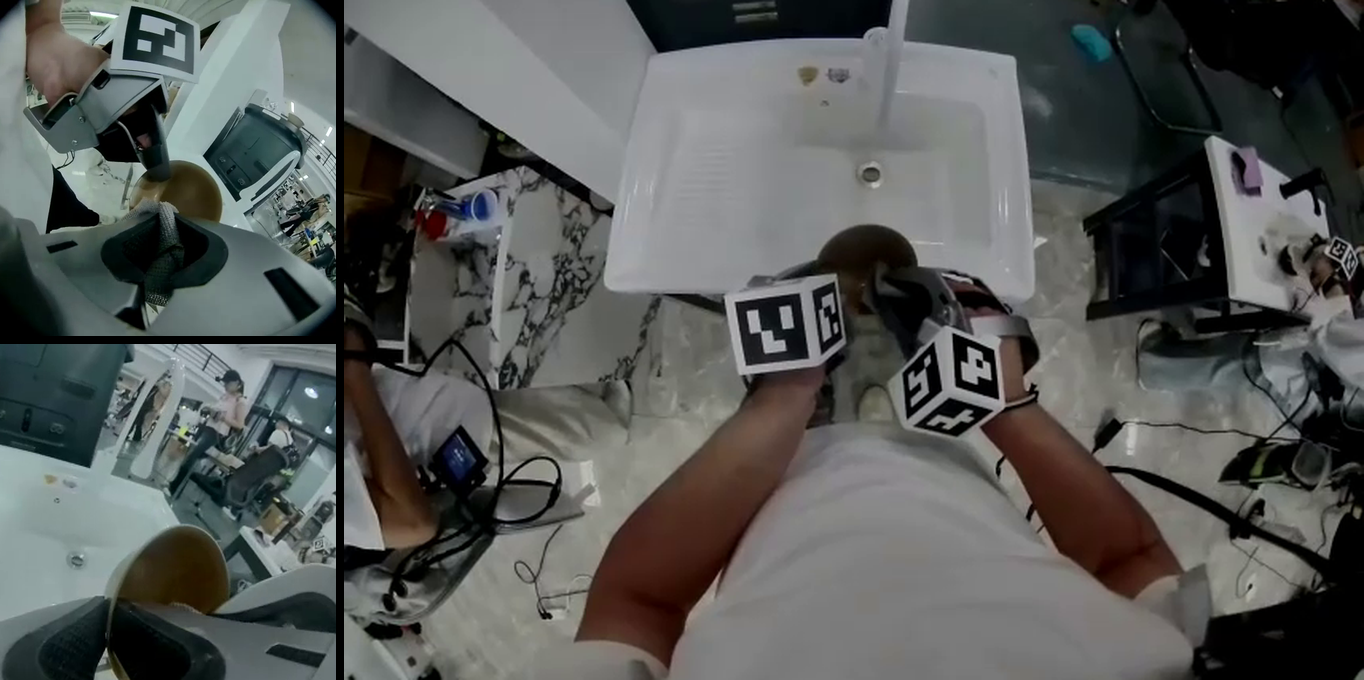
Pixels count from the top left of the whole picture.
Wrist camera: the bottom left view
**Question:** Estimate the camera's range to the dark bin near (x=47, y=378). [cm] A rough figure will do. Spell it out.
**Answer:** Forty-one centimetres.

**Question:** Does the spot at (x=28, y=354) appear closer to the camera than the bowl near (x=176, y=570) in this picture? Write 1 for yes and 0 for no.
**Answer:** 0

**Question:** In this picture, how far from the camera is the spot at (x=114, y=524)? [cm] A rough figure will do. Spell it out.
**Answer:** Fifty-one centimetres.

